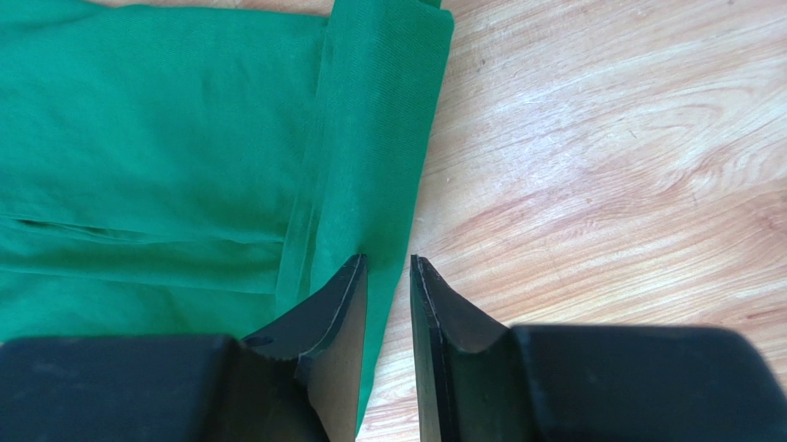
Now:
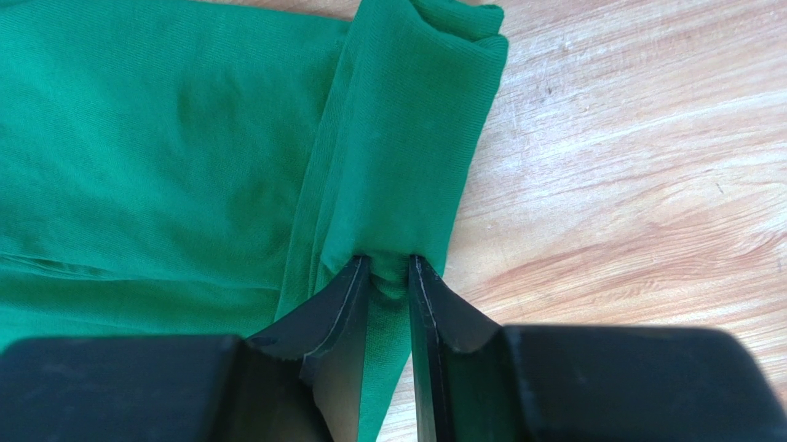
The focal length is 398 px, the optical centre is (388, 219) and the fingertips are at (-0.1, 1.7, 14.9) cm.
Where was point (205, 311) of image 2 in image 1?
[223, 267]
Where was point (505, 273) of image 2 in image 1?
[466, 222]
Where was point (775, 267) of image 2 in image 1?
[692, 201]
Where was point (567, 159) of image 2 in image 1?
[504, 117]
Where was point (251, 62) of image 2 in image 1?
[257, 51]
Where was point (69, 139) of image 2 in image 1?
[114, 126]
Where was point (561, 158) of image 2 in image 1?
[499, 117]
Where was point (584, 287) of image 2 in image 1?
[535, 231]
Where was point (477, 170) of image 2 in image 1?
[434, 132]
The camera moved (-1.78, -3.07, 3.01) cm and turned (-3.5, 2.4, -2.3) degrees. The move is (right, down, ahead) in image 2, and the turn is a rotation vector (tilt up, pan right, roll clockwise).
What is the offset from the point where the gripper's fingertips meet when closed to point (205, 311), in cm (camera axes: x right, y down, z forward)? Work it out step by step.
In image 1: (223, 267)
Lens distortion: small
Without the rotation = (223, 267) rotated by (3.5, -2.4, 2.3) degrees = (203, 236)
Parallax in y = 236 - 311 = -75 px
Pixels from centre = 236 - 219 = 17 px
Depth = (focal length * move down - pixels from centre * move ahead) / parallax = (398 * (-3.07) - 17 * 3.01) / (-75) = (-1221.86 - 51.17) / (-75) = -1273.03 / (-75) = 17.0 cm
Right of the camera = (x - centre x) * depth / focal length = (205 - 388) * 17.0 / 398 = -7.8 cm
Down from the camera = (y - centre y) * depth / focal length = (311 - 219) * 17.0 / 398 = 3.9 cm
From the fingertips = (right, down, depth) - fingertips = (-7.8, 3.9, 17.0) - (-0.1, 1.7, 14.9) = (-7.7, 2.2, 2.1) cm
Between the fingers? no
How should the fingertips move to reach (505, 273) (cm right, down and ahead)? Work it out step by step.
In image 1: (466, 222)
Lens distortion: small
Without the rotation = (466, 222) rotated by (3.5, -2.4, 2.3) degrees = (449, 201)
Parallax in y = 201 - 273 = -72 px
Pixels from centre = 201 - 219 = -18 px
Depth = (focal length * move down - pixels from centre * move ahead) / parallax = (398 * (-3.07) - (-18) * 3.01) / (-72) = (-1221.86 - (-54.18)) / (-72) = -1167.68 / (-72) = 16.2 cm
Right of the camera = (x - centre x) * depth / focal length = (505 - 388) * 16.2 / 398 = 4.8 cm
Down from the camera = (y - centre y) * depth / focal length = (273 - 219) * 16.2 / 398 = 2.2 cm
From the fingertips = (right, down, depth) - fingertips = (4.8, 2.2, 16.2) - (-0.1, 1.7, 14.9) = (4.9, 0.5, 1.3) cm
Between the fingers? maybe
